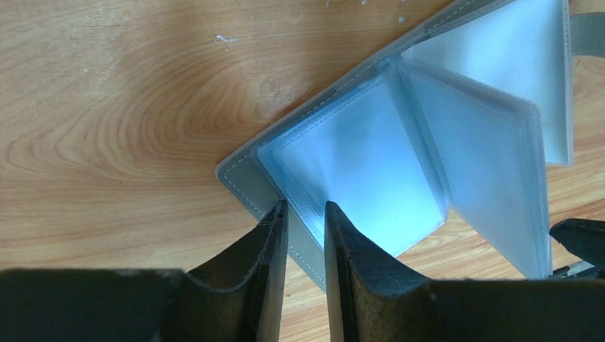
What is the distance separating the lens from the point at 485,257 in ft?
0.777

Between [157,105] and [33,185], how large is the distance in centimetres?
5.1

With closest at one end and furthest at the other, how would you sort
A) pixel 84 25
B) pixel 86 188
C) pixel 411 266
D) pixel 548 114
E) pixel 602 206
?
1. pixel 84 25
2. pixel 86 188
3. pixel 548 114
4. pixel 411 266
5. pixel 602 206

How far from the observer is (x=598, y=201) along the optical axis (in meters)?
0.252

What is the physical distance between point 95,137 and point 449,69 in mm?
138

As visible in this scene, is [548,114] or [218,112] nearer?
[218,112]

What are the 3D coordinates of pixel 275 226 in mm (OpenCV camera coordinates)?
(-9, 18, 110)

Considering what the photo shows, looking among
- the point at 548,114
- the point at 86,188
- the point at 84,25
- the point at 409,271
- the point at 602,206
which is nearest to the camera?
the point at 409,271

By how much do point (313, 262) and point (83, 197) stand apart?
0.106 metres

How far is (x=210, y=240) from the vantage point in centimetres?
15.3

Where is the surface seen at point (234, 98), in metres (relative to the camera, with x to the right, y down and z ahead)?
(-0.025, -0.027, 0.127)

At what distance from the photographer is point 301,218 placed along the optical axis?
0.156 m

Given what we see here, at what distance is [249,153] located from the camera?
138 mm

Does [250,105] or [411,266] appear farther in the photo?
[411,266]

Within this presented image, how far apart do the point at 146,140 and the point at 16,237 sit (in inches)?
2.33

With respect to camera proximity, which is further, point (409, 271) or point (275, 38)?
point (275, 38)

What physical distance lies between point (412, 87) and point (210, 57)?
0.080 m

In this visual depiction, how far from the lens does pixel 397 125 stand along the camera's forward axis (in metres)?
0.146

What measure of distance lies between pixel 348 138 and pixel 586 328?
11.6 cm

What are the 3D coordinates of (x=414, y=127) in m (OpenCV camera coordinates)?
(0.049, -0.019, 0.148)

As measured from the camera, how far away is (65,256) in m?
0.134

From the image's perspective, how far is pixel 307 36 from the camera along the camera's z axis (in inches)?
4.89

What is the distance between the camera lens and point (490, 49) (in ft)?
0.467
